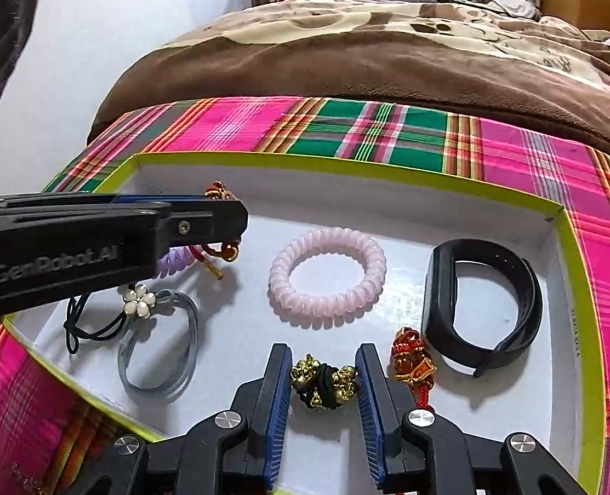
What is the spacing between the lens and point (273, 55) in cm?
61.8

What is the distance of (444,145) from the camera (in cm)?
23.7

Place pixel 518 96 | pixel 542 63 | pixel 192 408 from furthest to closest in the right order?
pixel 542 63, pixel 518 96, pixel 192 408

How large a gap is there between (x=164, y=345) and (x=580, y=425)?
0.592 feet

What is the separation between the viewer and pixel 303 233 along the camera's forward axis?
0.608 ft

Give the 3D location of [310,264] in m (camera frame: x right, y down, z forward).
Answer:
(0.003, 0.008, 0.169)

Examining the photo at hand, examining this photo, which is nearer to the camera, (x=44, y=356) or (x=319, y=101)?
(x=44, y=356)

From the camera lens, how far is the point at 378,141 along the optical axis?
246 millimetres

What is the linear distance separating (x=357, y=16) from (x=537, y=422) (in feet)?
3.399

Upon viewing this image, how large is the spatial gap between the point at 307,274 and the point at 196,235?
0.198ft

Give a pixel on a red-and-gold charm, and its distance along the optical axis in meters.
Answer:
(410, 357), 0.119 meters

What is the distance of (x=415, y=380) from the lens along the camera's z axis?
11.3 cm

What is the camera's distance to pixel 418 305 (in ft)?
0.475

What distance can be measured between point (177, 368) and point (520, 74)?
2.496 feet

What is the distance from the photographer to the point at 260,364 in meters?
0.135

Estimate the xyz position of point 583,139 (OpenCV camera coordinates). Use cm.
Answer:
(48.2, -20.2, 41.7)

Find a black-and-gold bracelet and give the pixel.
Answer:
(323, 383)

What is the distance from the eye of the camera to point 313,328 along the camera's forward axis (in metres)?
0.144

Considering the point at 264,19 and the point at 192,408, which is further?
the point at 264,19
